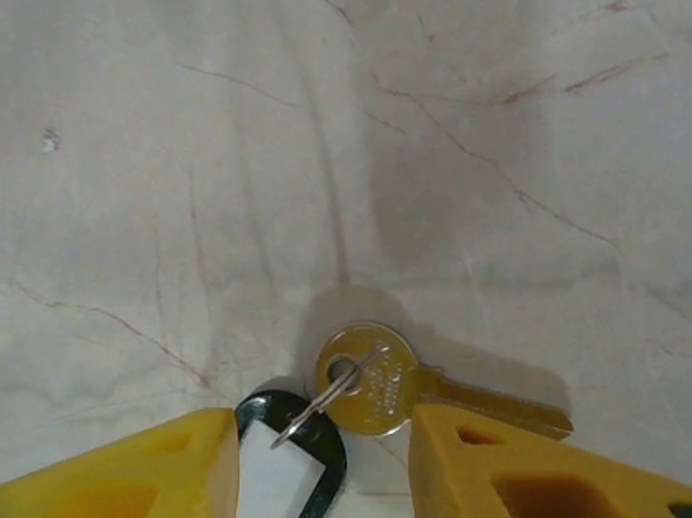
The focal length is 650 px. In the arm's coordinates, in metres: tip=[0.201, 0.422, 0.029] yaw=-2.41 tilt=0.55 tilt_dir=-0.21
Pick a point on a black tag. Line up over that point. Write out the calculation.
Black tag: at (273, 490)
Spot straight below the gripper: (347, 413)
Offset right in the image: about -0.014 m
Offset up in the image: about -0.016 m
Image right, in the arm's axes = (cos(yaw), sin(yaw)) = (cos(-2.41), sin(-2.41)) = (-0.744, -0.668)
Image up, in the arm's axes = (-sin(yaw), cos(yaw)) = (0.668, -0.744)
Move = offset right * image right + offset up * image up = -0.014 * (-0.744, -0.668) + (-0.016) * (0.668, -0.744) = (0.000, 0.021) m
New position = tip + move = (0.201, 0.422) + (0.000, 0.021) = (0.201, 0.443) m
Length of the move = sqrt(0.000^2 + 0.021^2) = 0.021 m
Lined up already (within 0.02 m)? 0.021 >= 0.02, so no
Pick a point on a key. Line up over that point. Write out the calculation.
Key: at (372, 388)
Spot straight below the gripper: (347, 413)
Offset right in the image: about 0.004 m
Offset up in the image: about 0.004 m
Image right, in the arm's axes = (cos(yaw), sin(yaw)) = (cos(-2.41), sin(-2.41)) = (-0.744, -0.668)
Image up, in the arm's axes = (-sin(yaw), cos(yaw)) = (0.668, -0.744)
Move = offset right * image right + offset up * image up = 0.004 * (-0.744, -0.668) + 0.004 * (0.668, -0.744) = (0.000, -0.006) m
New position = tip + move = (0.201, 0.422) + (0.000, -0.006) = (0.201, 0.416) m
Length of the move = sqrt(0.000^2 + (-0.006)^2) = 0.006 m
Lined up already (within 0.02 m)? 0.006 < 0.02, so yes
